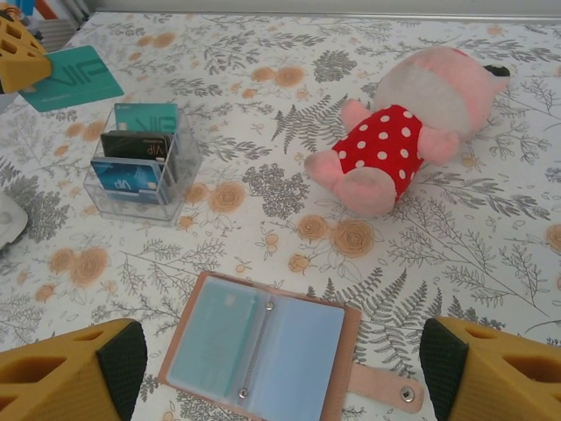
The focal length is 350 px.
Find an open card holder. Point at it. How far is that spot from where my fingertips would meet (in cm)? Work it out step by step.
Where the fingertips would meet: pixel (283, 335), depth ≈ 9.4 cm
Open card holder: pixel (219, 338), depth ≈ 30.1 cm
Ahead = object depth - fingertip depth = 30.1 - 9.4 = 20.7 cm
Right of the fingertips ≈ -5.5 cm
Down from the fingertips ≈ 7.8 cm
Distance = √(ahead² + right² + down²) = √(20.7² + (-5.5)² + 7.8²) = 22.8 cm
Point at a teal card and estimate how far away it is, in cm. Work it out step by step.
Pixel: (74, 80)
Edges: (62, 51), (74, 105)
Size in pixels = √((74 - 62)² + (105 - 51)²) = 55 px
Real size ≈ 5.0 cm
Depth = focal length · real size / size in pixels = 350 · 5.0 / 55 = 31.8 cm
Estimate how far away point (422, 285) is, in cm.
29.5
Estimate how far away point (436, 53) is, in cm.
30.5
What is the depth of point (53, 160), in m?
0.494
